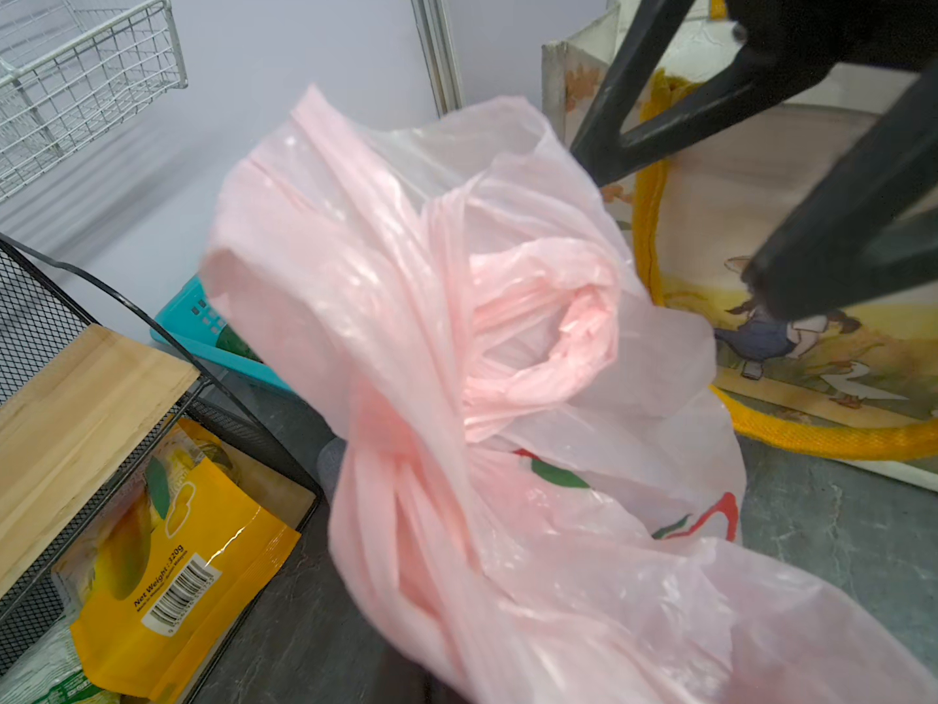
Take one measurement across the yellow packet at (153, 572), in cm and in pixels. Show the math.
Physical span ≈ 10.7 cm
Opposite edges: (107, 536), (226, 629)
Apparent span = √((226 - 107)² + (629 - 536)²) = 151 px
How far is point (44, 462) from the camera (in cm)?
25.9
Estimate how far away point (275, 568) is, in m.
0.308
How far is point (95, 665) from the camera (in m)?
0.268
